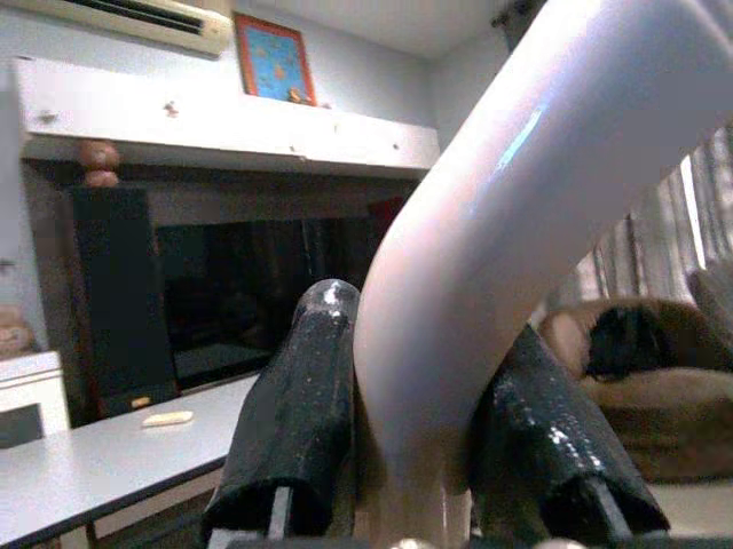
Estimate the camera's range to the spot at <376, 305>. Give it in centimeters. The spot at <376, 305> sits about 6 cm away.
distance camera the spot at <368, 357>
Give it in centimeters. Its depth is about 6 cm.
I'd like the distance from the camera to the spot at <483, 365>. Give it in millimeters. Around 61 mm.
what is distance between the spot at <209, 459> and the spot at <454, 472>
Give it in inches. It comes to 35 in.
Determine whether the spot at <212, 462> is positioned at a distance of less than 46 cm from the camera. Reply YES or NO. NO
